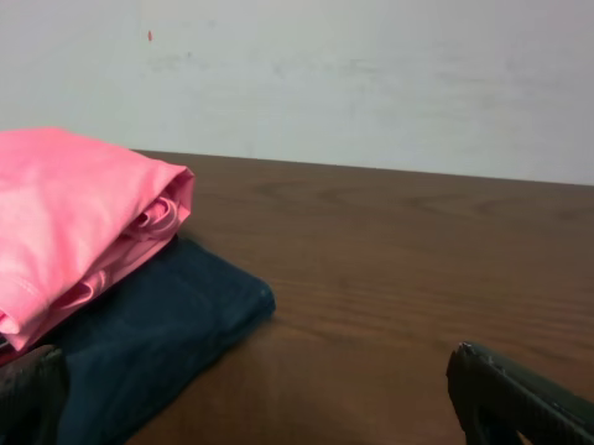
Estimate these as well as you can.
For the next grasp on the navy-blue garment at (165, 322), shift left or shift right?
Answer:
Left.
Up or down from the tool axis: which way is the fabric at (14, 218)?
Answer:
Shift down.
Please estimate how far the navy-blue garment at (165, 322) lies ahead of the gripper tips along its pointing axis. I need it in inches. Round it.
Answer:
Around 5 in to go.
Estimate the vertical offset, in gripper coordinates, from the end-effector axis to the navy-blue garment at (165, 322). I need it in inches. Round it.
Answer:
Move the gripper 4 in down.
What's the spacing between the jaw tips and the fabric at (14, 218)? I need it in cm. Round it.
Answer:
20 cm, roughly.
